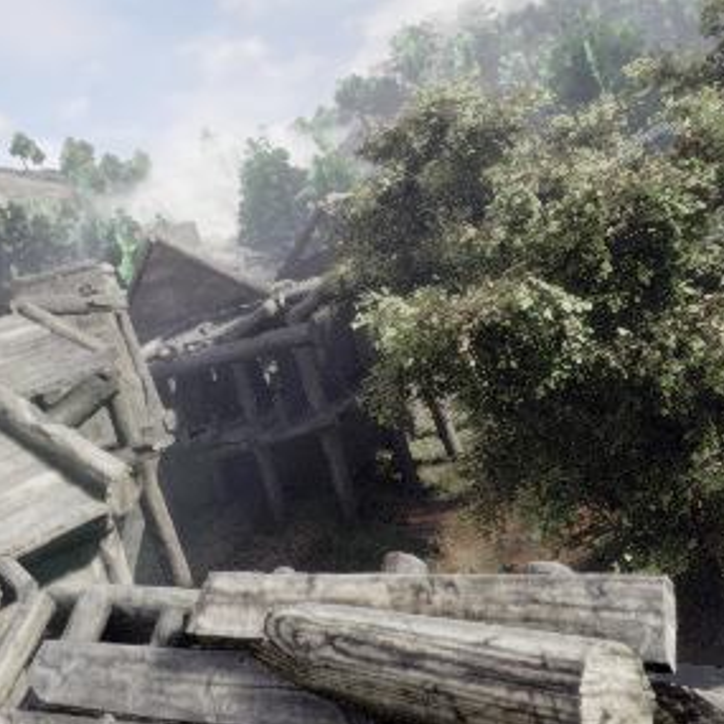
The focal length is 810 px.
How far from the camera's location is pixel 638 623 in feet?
12.1

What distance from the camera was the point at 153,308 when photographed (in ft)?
89.5

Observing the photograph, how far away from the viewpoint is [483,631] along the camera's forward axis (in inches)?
139

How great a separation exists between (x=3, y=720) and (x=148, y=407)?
1228 centimetres

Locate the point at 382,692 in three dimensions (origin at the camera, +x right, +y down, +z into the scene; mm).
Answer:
(47, 1371, 3758)

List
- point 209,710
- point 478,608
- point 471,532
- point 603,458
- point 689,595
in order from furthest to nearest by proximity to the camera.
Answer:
point 471,532 > point 689,595 > point 603,458 > point 209,710 > point 478,608

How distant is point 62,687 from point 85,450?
5.75m

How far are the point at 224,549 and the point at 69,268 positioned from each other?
18416 mm

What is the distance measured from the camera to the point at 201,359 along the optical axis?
22.9 meters

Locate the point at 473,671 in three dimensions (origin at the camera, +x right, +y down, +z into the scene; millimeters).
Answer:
(388, 1149, 3406)

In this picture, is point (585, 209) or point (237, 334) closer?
point (585, 209)

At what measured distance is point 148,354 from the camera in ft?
81.5

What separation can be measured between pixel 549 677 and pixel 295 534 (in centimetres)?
1874

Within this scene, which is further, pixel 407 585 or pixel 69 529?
pixel 69 529

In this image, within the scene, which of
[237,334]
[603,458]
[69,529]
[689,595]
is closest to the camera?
[69,529]

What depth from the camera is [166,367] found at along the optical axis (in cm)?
2387

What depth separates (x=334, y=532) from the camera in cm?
2056

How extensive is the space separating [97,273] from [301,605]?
1364 inches

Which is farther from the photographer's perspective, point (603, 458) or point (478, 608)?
point (603, 458)

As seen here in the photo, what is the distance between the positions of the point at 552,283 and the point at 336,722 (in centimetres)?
646

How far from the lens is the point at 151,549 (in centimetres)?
2532

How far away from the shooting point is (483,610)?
4.01 meters

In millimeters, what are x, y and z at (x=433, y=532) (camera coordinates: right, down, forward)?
(1492, 3872, 20502)
